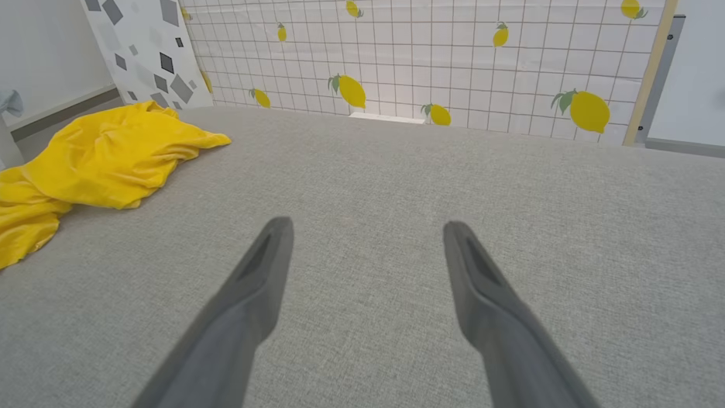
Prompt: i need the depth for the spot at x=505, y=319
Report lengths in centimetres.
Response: 8 cm.

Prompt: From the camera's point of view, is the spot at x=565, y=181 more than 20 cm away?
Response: yes

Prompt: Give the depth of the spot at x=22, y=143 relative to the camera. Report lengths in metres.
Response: That's 1.50 m.

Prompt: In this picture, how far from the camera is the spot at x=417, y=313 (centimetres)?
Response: It's 24 cm away.

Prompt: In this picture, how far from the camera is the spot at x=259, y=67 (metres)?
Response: The camera is 1.14 m from the spot at x=259, y=67.

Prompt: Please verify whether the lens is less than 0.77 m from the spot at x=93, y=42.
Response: no

